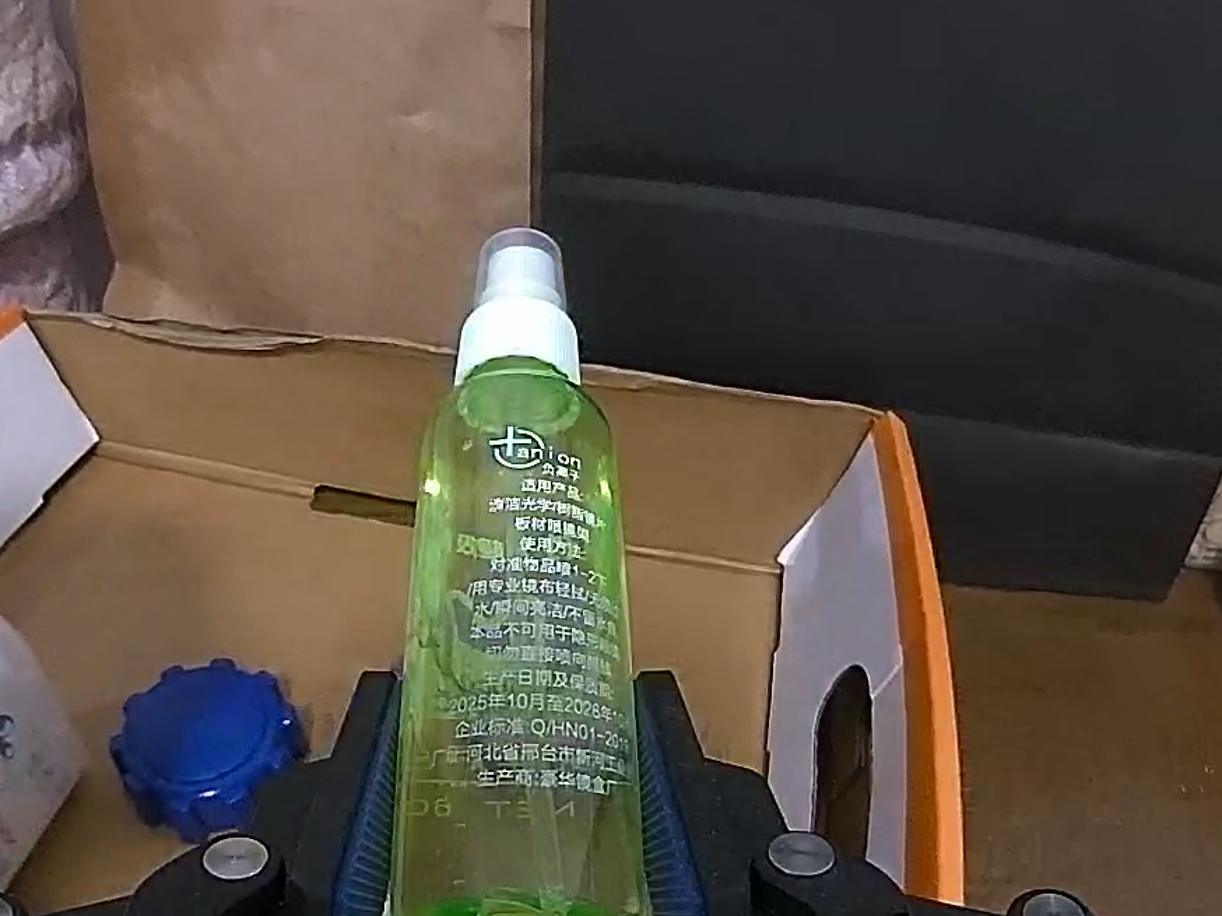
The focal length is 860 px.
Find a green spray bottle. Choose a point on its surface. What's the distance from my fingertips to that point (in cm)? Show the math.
Where the fingertips would meet: at (524, 705), depth ≈ 12.9 cm
Green spray bottle: at (518, 753), depth ≈ 9.2 cm
Forward = object depth - fingertip depth = 9.2 - 12.9 = -3.7 cm
Right of the fingertips ≈ -0.1 cm
Down from the fingertips ≈ -0.5 cm
Distance = √(forward² + right² + down²) = √((-3.7)² + (-0.1)² + (-0.5)²) = 3.7 cm
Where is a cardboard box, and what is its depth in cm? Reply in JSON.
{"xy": [238, 512], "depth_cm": 30.4}
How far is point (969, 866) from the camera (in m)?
0.187
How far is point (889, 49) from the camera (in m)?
0.194
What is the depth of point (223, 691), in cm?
21.6
